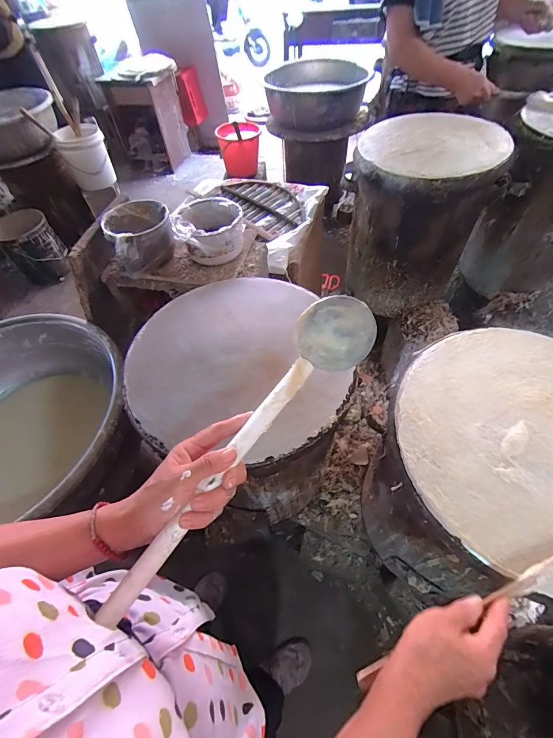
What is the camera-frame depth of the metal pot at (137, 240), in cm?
77.9
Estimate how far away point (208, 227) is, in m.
0.735
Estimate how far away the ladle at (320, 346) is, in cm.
33.8
